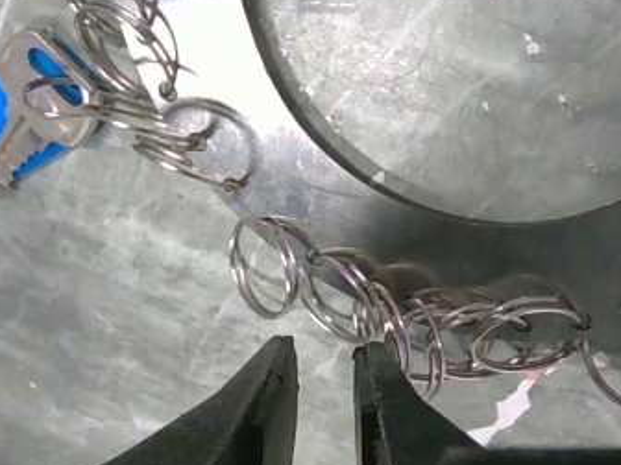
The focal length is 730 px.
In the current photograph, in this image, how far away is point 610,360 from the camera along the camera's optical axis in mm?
145

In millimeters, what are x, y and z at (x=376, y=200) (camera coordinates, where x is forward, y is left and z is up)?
(146, -13, 6)

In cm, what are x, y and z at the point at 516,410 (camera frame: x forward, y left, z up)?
(16.1, -4.7, -4.1)

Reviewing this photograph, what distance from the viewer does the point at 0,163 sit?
0.182 meters

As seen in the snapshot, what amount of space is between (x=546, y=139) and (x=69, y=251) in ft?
0.411

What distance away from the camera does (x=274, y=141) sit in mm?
146

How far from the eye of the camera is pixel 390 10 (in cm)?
12.6

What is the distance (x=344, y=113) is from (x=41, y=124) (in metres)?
0.072

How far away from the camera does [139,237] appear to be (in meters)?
0.180

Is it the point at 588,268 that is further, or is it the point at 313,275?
the point at 313,275

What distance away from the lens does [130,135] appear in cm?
16.3

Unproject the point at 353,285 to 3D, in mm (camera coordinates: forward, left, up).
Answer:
(149, -9, -11)

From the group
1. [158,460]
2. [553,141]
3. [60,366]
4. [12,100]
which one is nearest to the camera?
[158,460]

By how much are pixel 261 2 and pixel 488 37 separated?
1.66 inches

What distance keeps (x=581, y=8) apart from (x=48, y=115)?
0.372 feet

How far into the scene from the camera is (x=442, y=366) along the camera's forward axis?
150mm

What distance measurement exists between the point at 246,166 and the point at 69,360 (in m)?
0.103

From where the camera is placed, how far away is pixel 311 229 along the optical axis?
156mm

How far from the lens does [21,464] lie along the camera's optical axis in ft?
0.875

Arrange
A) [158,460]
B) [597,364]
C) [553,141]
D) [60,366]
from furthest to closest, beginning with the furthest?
[60,366] → [597,364] → [553,141] → [158,460]

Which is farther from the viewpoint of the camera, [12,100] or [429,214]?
[12,100]

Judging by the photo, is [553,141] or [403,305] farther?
[403,305]
